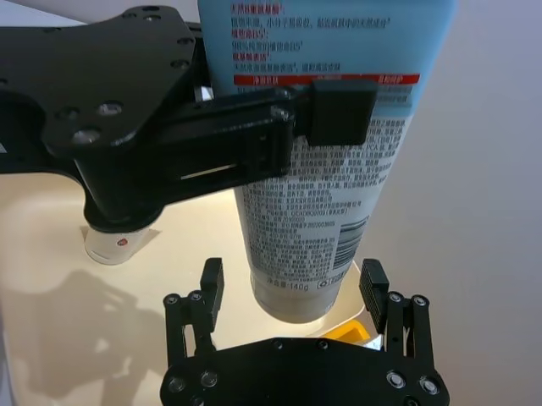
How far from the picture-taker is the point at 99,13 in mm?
624

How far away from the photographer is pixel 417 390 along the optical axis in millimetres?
106

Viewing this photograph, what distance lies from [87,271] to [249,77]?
0.303 m

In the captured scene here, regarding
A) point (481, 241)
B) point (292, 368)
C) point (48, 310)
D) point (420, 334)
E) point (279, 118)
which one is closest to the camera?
point (279, 118)

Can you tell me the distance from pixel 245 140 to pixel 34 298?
0.965ft

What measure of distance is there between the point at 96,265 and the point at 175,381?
10.21 inches

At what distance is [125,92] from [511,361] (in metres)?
0.379

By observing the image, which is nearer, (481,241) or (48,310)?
(48,310)

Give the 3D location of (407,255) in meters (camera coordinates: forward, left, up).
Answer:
(0.369, -0.150, -0.059)

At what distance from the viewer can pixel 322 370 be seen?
0.359 feet

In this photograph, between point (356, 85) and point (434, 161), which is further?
point (434, 161)

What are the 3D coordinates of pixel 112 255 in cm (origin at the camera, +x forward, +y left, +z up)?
(31.9, 15.4, -5.1)

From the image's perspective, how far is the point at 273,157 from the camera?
3.68 inches

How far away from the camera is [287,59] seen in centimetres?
9.5

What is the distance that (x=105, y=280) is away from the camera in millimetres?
320

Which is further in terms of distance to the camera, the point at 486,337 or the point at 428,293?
the point at 428,293

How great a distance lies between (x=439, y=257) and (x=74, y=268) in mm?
362

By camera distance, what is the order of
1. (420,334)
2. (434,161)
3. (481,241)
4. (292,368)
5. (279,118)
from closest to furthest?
(279,118), (292,368), (420,334), (481,241), (434,161)

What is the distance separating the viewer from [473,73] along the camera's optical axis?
1.015 ft

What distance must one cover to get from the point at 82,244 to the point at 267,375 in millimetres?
291

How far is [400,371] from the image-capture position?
0.363ft

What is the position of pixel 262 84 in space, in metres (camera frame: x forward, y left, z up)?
(0.089, 0.003, 0.032)

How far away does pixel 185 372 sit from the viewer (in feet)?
0.363
